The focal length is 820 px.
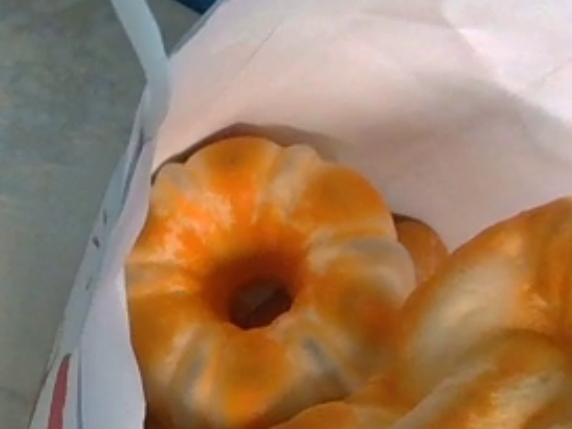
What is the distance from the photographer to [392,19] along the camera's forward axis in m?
0.18

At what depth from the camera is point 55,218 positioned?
1.197ft

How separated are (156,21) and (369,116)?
0.23 m

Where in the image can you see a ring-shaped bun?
(254,275)

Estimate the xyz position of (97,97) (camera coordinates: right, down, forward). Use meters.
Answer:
(-0.092, -0.057, 0.393)

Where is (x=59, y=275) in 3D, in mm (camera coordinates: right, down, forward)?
(-102, 27, 358)

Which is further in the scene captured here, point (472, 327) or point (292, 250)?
point (292, 250)

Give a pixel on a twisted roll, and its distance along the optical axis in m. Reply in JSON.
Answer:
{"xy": [547, 392], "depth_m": 0.165}

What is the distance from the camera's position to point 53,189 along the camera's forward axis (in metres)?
0.37

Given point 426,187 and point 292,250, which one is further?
point 426,187

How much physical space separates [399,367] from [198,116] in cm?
7.8

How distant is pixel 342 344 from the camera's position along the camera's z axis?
0.20 metres

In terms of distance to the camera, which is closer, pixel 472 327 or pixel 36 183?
pixel 472 327

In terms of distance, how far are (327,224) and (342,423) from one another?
0.06 metres

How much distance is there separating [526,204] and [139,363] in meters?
0.12

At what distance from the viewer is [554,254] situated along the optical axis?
0.573ft

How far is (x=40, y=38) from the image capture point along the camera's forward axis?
1.281 feet

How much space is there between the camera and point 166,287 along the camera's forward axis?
212mm

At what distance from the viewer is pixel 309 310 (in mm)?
208
